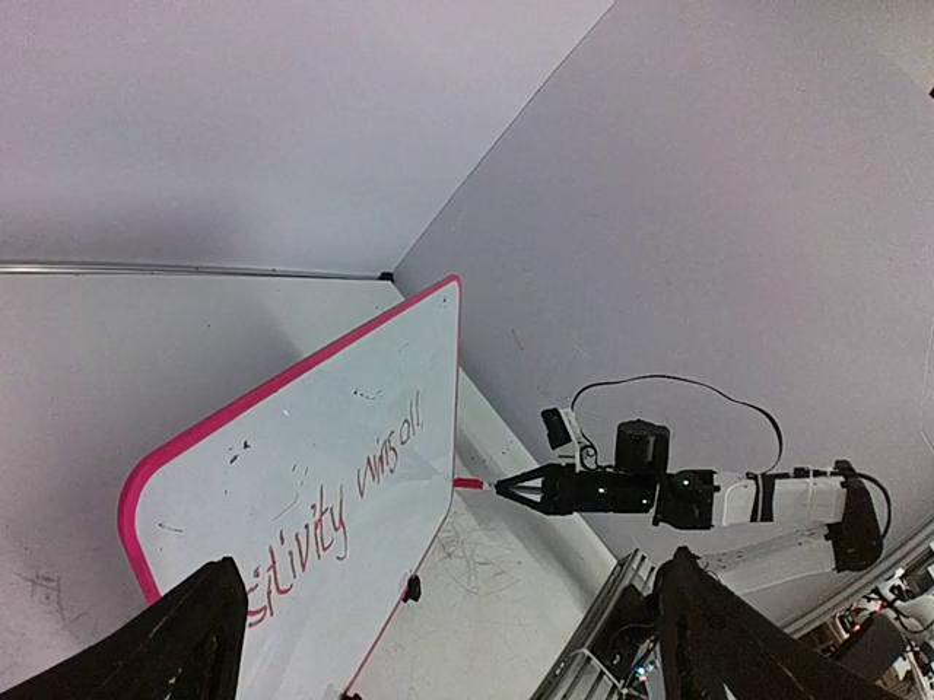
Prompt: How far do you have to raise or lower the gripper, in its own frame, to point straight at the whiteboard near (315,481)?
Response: You'd move 4.1 in down.

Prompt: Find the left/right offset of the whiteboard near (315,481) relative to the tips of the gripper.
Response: Estimate: 3.2 in to the left.

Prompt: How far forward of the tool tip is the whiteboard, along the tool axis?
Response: That'd be 5.9 in.

